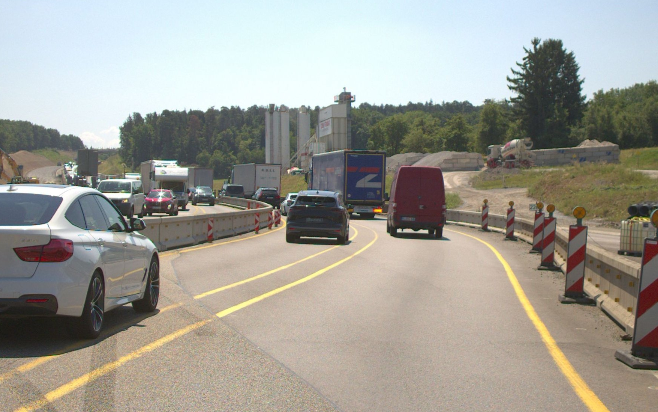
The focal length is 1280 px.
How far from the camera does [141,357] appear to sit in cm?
1135

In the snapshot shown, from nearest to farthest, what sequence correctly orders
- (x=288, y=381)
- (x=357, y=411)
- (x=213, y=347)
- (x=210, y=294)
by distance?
(x=357, y=411), (x=288, y=381), (x=213, y=347), (x=210, y=294)

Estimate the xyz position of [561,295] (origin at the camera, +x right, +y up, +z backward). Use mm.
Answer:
(3804, -1452, -21081)

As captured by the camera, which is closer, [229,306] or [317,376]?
[317,376]

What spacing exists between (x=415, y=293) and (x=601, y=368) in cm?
826

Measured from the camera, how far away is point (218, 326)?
14.1 m

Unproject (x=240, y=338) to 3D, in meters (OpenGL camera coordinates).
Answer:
(-0.90, -1.34, -13.06)

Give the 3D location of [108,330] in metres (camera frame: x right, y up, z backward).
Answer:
(-2.29, -1.28, -13.31)

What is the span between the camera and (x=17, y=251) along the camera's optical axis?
10.8 metres

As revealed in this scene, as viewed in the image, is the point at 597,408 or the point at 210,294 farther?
the point at 210,294

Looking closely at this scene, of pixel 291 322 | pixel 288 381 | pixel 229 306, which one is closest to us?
pixel 288 381

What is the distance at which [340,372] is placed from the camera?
10.9 meters

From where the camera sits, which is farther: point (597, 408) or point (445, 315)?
point (445, 315)

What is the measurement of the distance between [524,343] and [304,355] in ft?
9.88

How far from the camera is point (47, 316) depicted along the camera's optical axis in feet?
35.9

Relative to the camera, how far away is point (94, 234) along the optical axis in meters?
12.4

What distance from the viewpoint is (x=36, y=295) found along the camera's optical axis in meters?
10.8

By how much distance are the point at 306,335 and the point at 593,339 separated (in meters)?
3.39

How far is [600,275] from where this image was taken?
70.9 ft

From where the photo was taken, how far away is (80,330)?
1162 cm

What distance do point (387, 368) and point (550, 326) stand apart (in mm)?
5235

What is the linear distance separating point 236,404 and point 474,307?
960 centimetres

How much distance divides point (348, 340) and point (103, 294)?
2527 millimetres
